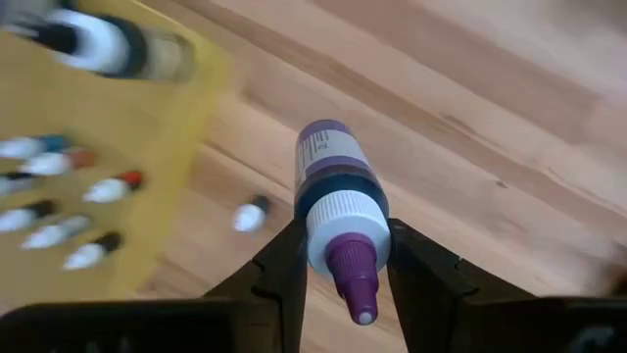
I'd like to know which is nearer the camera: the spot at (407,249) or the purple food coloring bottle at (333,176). The spot at (407,249) is closest.
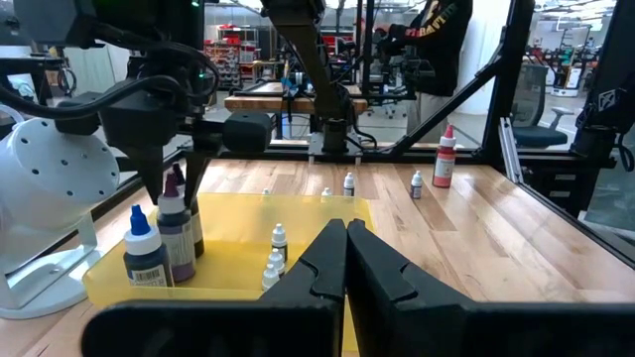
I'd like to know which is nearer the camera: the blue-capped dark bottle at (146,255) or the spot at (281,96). The blue-capped dark bottle at (146,255) is closest.
